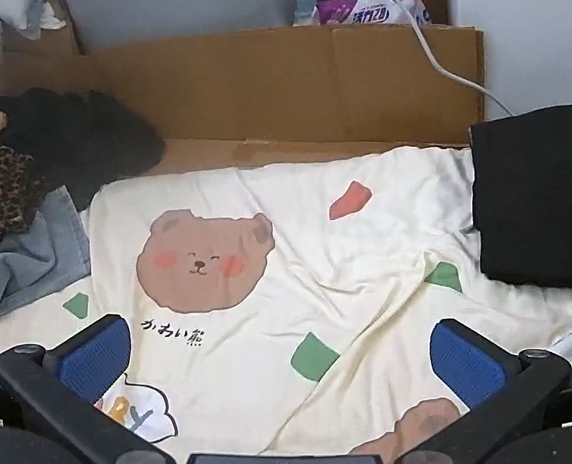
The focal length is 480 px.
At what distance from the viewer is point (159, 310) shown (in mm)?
650

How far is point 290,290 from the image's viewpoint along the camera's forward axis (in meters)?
0.64

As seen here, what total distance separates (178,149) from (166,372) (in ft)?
1.78

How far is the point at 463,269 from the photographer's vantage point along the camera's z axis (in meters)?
0.60

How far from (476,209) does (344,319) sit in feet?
0.74

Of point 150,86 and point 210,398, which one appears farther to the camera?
point 150,86

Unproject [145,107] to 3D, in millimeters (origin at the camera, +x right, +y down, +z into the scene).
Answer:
(-299, -263, 986)

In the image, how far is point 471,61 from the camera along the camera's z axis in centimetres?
68.2

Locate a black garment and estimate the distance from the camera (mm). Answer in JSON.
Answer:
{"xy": [566, 202], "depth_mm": 581}

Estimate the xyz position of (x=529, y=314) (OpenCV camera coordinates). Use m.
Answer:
(0.289, 0.102, 0.528)

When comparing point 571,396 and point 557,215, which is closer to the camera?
point 571,396

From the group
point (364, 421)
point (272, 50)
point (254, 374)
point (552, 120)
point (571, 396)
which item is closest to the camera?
point (571, 396)

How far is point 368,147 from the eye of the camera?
0.85 meters

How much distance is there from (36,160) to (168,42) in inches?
13.49

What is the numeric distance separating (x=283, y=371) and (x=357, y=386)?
0.09m

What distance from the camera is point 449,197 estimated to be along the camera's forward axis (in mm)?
689

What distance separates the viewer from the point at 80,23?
916 millimetres

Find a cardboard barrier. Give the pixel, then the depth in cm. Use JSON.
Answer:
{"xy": [267, 84], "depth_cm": 85.2}

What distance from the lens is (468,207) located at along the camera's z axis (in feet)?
2.20
